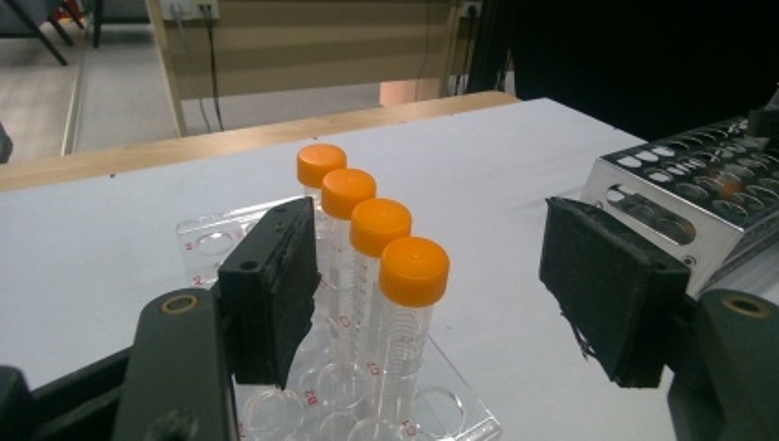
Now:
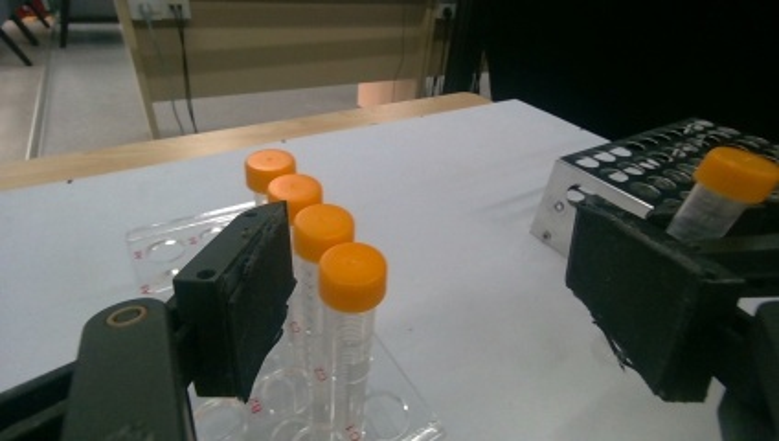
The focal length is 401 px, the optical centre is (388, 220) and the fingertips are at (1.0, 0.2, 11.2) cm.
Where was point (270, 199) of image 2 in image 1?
[323, 193]
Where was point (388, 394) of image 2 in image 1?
[441, 390]
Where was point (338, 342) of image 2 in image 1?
[393, 337]
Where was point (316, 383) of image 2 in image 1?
[370, 377]
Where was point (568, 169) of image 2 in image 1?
[609, 169]
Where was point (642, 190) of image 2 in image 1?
[687, 190]
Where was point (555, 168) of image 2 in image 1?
[595, 167]
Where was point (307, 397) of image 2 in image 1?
[360, 391]
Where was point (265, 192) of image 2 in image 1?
[320, 186]
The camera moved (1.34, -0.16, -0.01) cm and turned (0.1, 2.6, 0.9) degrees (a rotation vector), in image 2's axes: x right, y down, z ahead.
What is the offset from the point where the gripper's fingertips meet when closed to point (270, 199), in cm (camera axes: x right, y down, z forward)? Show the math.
In image 1: (323, 193)
Lens distortion: small
Without the rotation = (323, 193) rotated by (-0.1, -2.6, -0.9) degrees = (304, 195)
Shift in x = 304 − 270 = 34 px
Pixels from centre = 304 − 388 = -84 px
Depth = (focal length × move right − pixels from centre × move ahead) ÷ shift = (401 × 1.34 − (-84) × (-0.01)) ÷ 34 = (537.34 − 0.84) ÷ 34 = 536.5 ÷ 34 = 15.8 cm
Right of the camera = (x − centre x) × depth ÷ focal length = (270 − 388) × 15.8 ÷ 401 = -4.6 cm
Down from the camera = (y − centre y) × depth ÷ focal length = (199 − 220) × 15.8 ÷ 401 = -0.8 cm
Offset = (right, down, depth) − fingertips = (-4.6, -0.8, 15.8) − (1.0, 0.2, 11.2) = (-5.6, -1.0, 4.6) cm
Between the fingers? no
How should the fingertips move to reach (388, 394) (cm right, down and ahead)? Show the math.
In image 1: (441, 390)
Lens distortion: small
Without the rotation = (441, 390) rotated by (-0.1, -2.6, -0.9) degrees = (425, 389)
Shift in x = 425 − 388 = 37 px
Pixels from centre = 425 − 388 = 37 px
Depth = (focal length × move right − pixels from centre × move ahead) ÷ shift = (401 × 1.34 − 37 × (-0.01)) ÷ 37 = (537.34 − (-0.37)) ÷ 37 = 537.71 ÷ 37 = 14.5 cm
Right of the camera = (x − centre x) × depth ÷ focal length = (388 − 388) × 14.5 ÷ 401 = 0.0 cm
Down from the camera = (y − centre y) × depth ÷ focal length = (394 − 220) × 14.5 ÷ 401 = 6.3 cm
Offset = (right, down, depth) − fingertips = (0.0, 6.3, 14.5) − (1.0, 0.2, 11.2) = (-1.0, 6.1, 3.3) cm
Between the fingers? no
